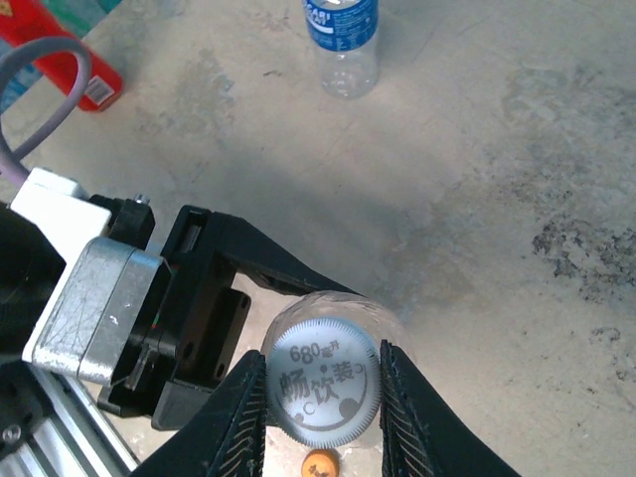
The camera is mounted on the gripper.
Which has the larger depth value, the white cap at [323, 383] or the spot at pixel [271, 438]?
The spot at pixel [271, 438] is deeper.
Of the two, the spot at pixel [235, 211] and the spot at pixel [609, 357], which is closest to the camera?
The spot at pixel [609, 357] is nearer the lens.
depth from camera for the spot at pixel [171, 201]
Give it in cm. Round it.
Maybe 42 centimeters.
Now determine: the spot at pixel [290, 366] or the spot at pixel [123, 375], which is farther from the camera?
The spot at pixel [123, 375], it's more distant.
